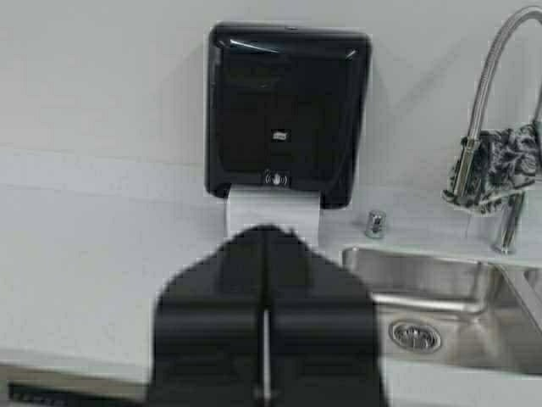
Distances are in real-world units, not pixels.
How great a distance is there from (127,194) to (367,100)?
569 millimetres

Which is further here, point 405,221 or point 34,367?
point 405,221

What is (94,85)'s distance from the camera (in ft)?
3.898

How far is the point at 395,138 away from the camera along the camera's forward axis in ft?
3.845

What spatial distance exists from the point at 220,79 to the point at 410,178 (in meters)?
0.466

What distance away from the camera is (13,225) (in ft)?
3.680

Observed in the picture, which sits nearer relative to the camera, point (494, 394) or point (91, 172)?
point (494, 394)

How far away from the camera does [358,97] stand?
1001 mm

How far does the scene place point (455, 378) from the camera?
0.791 m

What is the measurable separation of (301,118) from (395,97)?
0.824 feet

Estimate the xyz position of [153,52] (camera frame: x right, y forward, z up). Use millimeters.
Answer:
(-242, 1147, 343)

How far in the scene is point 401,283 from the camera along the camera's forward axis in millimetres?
1167

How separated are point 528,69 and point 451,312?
0.507 meters

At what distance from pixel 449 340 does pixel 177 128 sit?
27.89 inches

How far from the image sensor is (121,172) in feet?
4.110

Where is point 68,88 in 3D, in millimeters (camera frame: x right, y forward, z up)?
(-437, 1199, 283)

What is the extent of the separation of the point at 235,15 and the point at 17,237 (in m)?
0.605

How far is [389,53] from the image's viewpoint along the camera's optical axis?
3.643ft

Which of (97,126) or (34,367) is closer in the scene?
(34,367)

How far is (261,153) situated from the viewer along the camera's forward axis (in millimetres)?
1033

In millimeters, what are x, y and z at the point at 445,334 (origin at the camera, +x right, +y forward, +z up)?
(345, 1115, -227)
